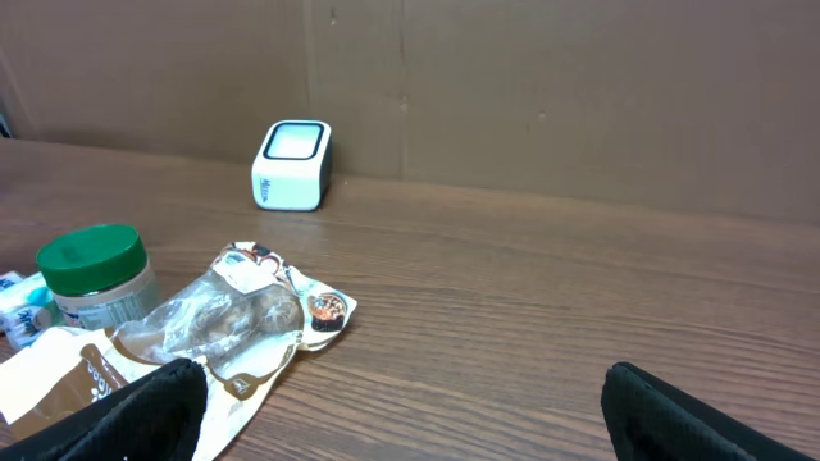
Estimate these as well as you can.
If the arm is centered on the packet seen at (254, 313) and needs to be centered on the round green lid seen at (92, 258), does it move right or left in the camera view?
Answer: left
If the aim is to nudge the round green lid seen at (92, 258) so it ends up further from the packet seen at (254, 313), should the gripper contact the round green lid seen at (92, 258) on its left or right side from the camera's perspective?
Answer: right
